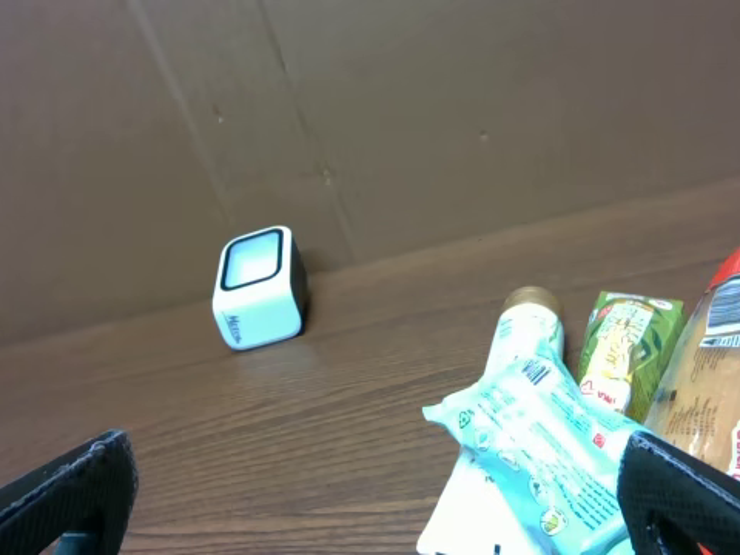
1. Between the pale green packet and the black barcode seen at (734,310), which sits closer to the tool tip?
The pale green packet
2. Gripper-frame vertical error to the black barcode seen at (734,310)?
6.9 cm down
